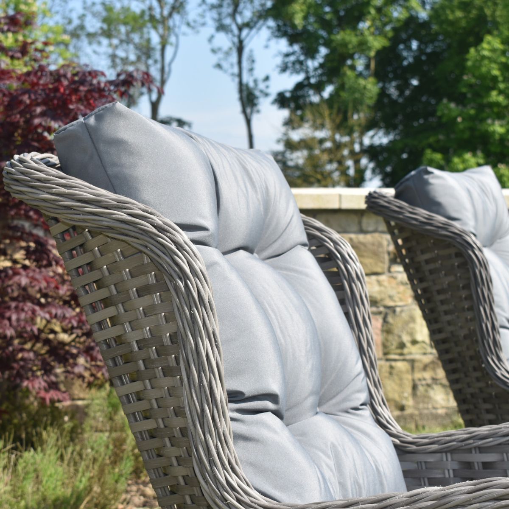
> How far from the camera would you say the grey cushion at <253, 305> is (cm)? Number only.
118.3
